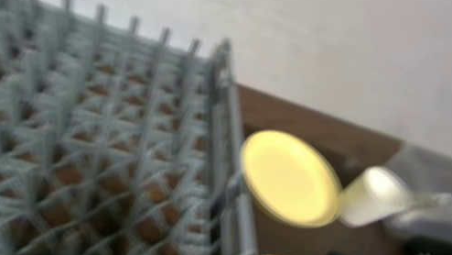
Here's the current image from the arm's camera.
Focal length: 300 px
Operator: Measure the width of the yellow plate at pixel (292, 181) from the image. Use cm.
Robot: 19.0cm
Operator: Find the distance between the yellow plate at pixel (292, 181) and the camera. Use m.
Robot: 0.506m
